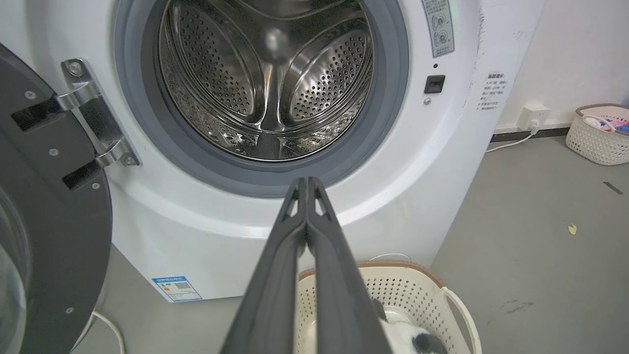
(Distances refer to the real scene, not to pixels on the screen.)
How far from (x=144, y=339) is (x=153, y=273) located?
189mm

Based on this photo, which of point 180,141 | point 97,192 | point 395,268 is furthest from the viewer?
point 395,268

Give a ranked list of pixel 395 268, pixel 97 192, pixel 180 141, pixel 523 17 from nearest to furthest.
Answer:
pixel 523 17
pixel 97 192
pixel 180 141
pixel 395 268

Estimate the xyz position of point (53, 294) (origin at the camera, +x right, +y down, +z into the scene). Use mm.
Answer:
(-292, 141, 257)

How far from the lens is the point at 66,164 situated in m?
0.246

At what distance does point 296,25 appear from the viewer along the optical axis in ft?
1.888

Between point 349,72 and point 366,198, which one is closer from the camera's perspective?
point 366,198

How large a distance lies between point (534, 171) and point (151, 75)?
1174 mm

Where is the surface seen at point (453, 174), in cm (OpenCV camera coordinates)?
(21.9, 0.5, 36.1)

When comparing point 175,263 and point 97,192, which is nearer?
point 97,192

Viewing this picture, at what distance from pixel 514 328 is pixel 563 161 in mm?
785

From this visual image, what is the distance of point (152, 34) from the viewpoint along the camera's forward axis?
10.10 inches

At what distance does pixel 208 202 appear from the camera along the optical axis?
1.267 feet

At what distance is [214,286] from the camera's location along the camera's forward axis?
0.511 meters

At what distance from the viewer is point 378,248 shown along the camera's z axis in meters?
0.466

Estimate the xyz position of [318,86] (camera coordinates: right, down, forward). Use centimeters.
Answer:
(2.4, -23.5, 66.8)

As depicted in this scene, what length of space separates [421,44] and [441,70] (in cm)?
4.3

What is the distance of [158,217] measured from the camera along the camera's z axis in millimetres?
370

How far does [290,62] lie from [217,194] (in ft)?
1.367

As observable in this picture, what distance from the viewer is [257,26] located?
569 mm

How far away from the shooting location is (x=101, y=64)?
252mm

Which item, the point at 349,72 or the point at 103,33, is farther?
the point at 349,72

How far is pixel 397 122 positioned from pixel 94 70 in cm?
36.6
